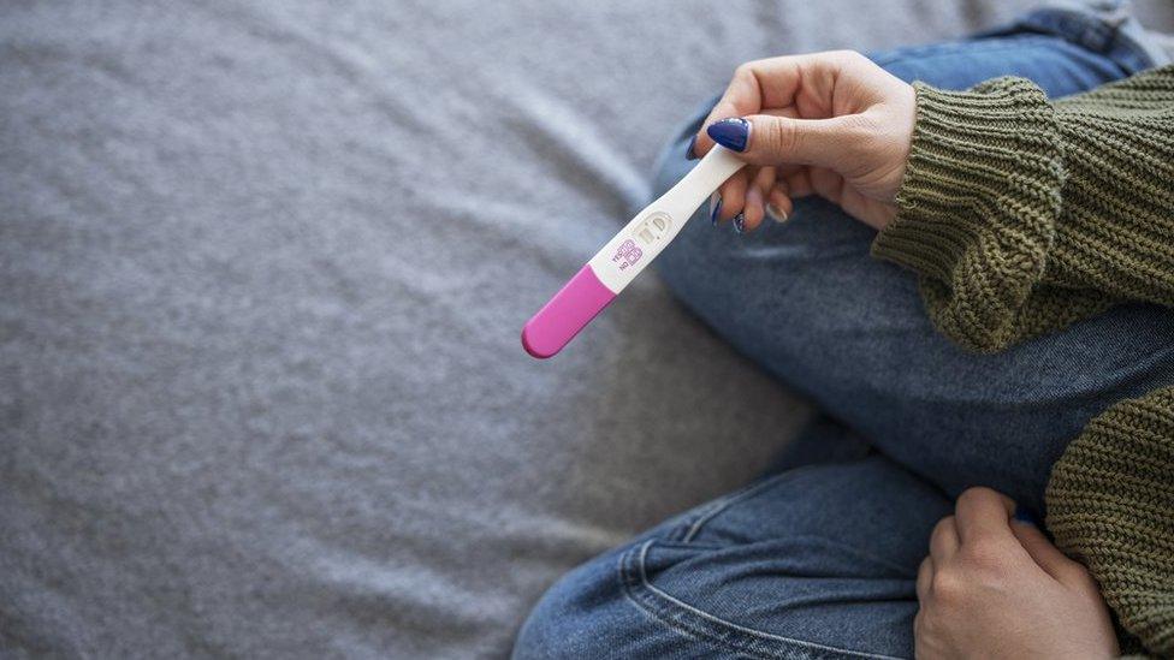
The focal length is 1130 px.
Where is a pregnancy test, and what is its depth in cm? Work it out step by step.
Position in the image: (626, 257)
Opposite edges: (527, 351), (731, 154)
Size in the image = √((731 - 527)² + (351 - 154)²) = 284 px
Physical size ≈ 11.3 cm
Depth = focal length · physical size / size in the image = 1130 · 11.3 / 284 = 45.0 cm
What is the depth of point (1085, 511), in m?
0.45
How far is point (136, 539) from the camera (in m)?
0.54
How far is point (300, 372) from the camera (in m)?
0.57
